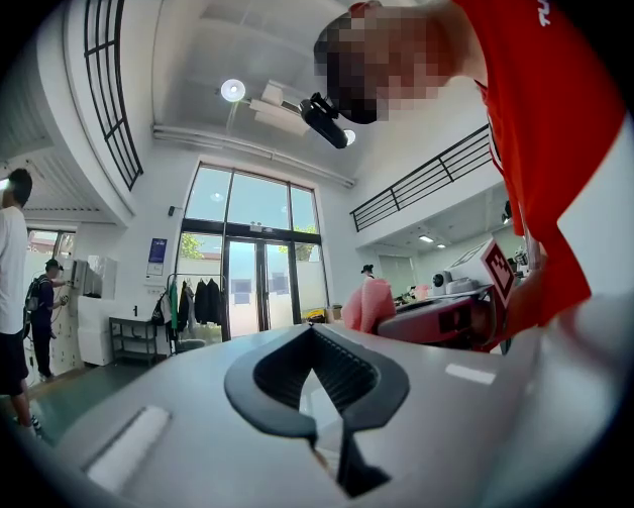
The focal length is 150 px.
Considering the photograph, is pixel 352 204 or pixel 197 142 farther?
pixel 352 204

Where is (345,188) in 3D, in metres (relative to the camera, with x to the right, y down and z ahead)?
(1.234, -2.789, 6.105)

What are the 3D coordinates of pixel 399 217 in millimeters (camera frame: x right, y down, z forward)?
(2437, -1066, 4137)

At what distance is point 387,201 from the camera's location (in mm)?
4515

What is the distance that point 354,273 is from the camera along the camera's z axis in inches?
196.45

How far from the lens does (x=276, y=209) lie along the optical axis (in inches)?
167.21

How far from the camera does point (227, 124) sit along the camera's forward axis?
2.90 metres

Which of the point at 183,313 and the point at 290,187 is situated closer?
the point at 183,313

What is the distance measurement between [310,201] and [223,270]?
11.749 ft

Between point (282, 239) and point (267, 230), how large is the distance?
475 millimetres

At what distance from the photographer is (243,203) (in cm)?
370.8

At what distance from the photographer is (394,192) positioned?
4235 millimetres

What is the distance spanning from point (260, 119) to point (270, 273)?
4112 mm

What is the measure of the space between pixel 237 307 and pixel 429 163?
19.469ft

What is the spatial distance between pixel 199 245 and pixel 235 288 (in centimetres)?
125.0

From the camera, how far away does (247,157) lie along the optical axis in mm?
3831

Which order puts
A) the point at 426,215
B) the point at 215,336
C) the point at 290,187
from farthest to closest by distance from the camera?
the point at 290,187 → the point at 426,215 → the point at 215,336

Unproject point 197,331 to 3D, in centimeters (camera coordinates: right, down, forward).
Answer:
(-239.2, 159.0, 238.6)

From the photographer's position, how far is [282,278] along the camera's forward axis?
12.300 feet

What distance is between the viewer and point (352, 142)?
14.817ft

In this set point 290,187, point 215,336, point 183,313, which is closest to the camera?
point 183,313

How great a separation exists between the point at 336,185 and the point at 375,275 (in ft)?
12.70

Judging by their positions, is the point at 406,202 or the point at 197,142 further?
the point at 406,202
